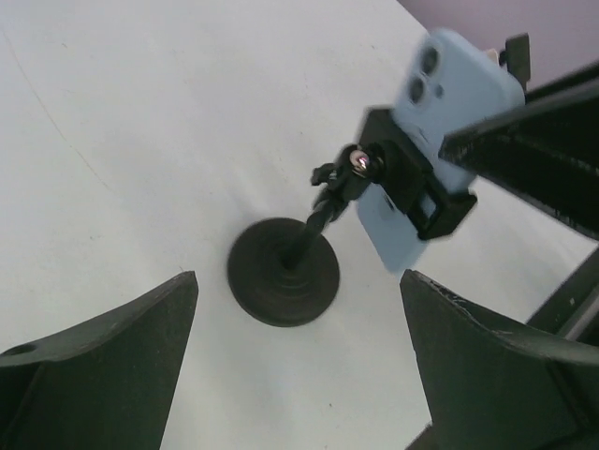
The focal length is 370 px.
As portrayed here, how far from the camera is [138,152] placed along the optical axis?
38.7cm

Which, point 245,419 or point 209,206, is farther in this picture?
point 209,206

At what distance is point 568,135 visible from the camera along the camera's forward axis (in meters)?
0.153

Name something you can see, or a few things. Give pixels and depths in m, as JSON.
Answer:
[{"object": "blue phone", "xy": [449, 123], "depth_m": 0.202}]

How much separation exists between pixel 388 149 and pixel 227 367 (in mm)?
219

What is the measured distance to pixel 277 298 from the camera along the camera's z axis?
33.6 centimetres

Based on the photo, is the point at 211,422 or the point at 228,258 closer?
the point at 211,422

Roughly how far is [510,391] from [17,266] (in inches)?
14.11

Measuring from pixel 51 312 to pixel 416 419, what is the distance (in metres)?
0.325

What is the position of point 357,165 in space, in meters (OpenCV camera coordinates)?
(0.033, -0.037, 0.219)

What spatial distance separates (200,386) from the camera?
0.294m

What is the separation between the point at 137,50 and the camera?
46.1 cm

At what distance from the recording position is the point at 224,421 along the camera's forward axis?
0.287m

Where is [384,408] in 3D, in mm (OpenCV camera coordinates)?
(74, 163, 328)

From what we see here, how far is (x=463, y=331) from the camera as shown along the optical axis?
3.57 inches

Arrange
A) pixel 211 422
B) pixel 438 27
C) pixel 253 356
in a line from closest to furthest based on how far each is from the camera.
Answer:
pixel 211 422, pixel 253 356, pixel 438 27

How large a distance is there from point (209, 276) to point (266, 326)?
0.234ft

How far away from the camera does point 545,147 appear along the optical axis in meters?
0.160
